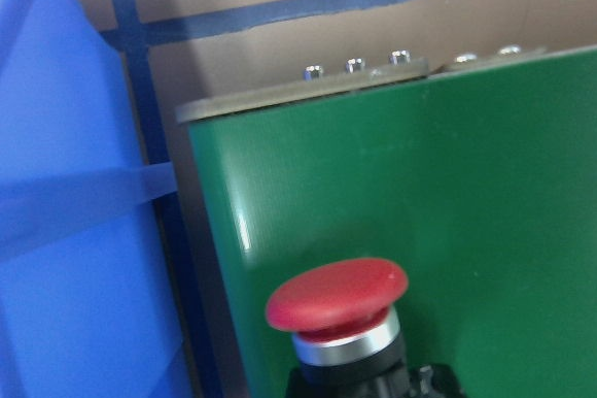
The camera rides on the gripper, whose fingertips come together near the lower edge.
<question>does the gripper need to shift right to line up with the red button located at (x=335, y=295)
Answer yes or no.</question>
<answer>no</answer>
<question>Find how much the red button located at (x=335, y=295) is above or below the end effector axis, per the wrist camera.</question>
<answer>up 0.041 m</answer>
